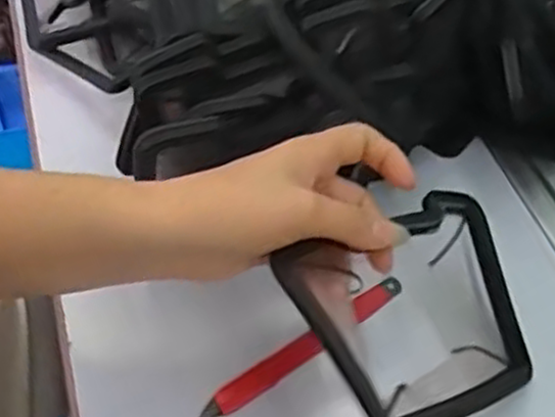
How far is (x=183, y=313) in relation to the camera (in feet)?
1.483

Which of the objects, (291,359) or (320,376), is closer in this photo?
(291,359)

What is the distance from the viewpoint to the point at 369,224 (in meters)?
0.359

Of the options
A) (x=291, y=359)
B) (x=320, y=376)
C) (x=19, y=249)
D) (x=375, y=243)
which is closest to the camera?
(x=19, y=249)

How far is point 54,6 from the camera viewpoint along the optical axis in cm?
57.2

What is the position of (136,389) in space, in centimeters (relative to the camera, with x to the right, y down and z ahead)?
(-8.3, 10.7, 45.1)

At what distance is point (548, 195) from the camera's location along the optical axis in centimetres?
52.0

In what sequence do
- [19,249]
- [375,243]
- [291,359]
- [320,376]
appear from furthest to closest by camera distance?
[320,376] → [291,359] → [375,243] → [19,249]

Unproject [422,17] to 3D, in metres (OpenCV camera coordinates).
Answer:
(0.082, -0.107, 0.426)

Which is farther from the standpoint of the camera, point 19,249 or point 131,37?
point 131,37

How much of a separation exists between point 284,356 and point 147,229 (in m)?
0.127

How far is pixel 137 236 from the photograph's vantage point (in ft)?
1.102

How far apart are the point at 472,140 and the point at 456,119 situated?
0.136 ft

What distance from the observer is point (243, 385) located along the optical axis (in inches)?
16.17

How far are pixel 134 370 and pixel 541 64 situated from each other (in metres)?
0.306

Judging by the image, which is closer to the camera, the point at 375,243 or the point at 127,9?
the point at 375,243

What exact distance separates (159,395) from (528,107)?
28.4 cm

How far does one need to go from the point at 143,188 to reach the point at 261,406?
0.192 m

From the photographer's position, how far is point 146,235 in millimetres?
336

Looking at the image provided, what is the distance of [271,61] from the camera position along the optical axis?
1.350 ft

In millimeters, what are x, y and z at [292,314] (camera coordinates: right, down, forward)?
(9, 64, 467)

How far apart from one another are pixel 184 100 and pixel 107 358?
0.509ft

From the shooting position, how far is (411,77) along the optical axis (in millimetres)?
429
